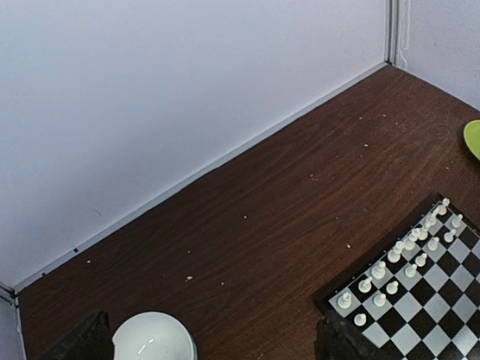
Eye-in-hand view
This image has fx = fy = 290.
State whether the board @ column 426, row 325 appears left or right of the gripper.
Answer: Right.
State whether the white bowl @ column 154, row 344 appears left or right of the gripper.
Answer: Left.
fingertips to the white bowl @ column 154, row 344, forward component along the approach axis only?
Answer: Approximately 164 mm.
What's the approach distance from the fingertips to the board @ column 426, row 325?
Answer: Something like 110 mm.
